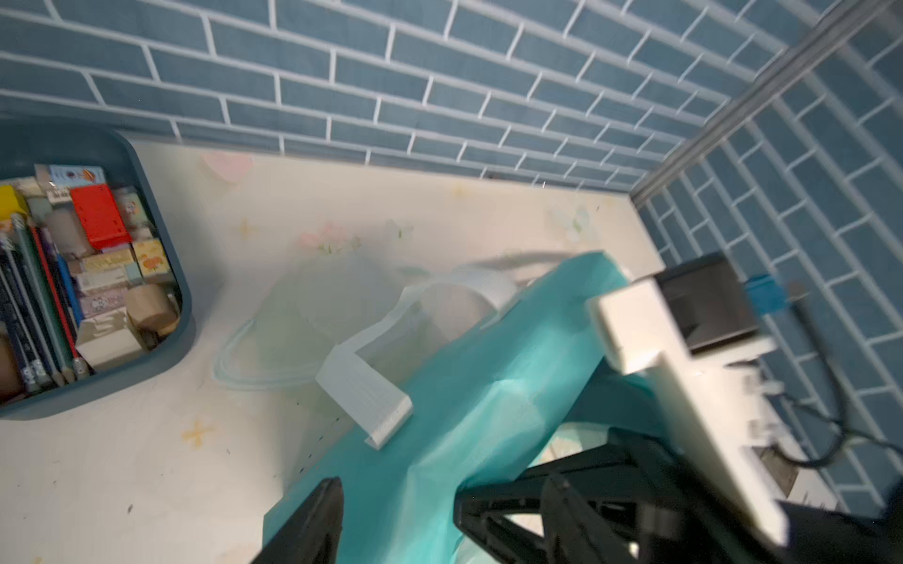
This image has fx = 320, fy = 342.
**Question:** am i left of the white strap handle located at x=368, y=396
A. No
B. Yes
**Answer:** A

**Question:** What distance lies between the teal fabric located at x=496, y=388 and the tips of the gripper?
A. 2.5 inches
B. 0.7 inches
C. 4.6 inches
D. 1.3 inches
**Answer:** A

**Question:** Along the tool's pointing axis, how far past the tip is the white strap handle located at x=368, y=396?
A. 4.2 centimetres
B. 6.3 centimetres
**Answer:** B

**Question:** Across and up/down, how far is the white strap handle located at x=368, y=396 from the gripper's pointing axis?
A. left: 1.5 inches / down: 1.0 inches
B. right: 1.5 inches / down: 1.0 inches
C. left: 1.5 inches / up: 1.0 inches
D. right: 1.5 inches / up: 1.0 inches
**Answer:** A

